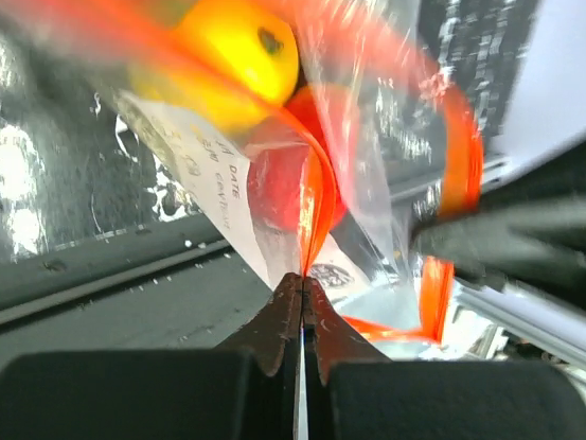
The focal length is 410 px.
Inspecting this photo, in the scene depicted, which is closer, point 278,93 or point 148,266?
point 278,93

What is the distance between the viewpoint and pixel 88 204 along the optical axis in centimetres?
24.5

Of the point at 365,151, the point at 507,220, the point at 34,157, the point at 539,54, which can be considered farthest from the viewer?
the point at 539,54

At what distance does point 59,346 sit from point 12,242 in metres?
0.077

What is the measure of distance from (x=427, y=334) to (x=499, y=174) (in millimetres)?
667

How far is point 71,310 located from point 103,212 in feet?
0.216

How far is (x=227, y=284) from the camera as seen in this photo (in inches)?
13.66

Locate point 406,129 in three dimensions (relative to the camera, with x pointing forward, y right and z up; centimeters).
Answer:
(15.8, 4.4, 3.5)

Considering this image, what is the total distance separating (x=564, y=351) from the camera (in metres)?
0.689

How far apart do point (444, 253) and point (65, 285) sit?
0.223 meters

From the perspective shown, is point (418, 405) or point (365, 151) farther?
point (365, 151)

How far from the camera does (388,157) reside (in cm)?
16.1

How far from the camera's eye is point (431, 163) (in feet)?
0.510

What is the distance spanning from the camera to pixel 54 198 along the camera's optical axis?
0.757 ft

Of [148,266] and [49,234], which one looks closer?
[49,234]

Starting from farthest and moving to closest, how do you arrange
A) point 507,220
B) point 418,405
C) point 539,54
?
point 539,54 → point 507,220 → point 418,405

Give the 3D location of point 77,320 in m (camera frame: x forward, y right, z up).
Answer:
(0.265, -0.136, -0.064)

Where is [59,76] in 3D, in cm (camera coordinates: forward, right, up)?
(21.2, -11.7, 7.2)

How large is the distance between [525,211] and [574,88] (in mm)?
634

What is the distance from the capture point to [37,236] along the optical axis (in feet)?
0.760

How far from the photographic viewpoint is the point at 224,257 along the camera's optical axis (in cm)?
33.6

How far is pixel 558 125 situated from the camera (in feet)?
2.126

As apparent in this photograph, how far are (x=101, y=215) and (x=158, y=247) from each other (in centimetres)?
5.1
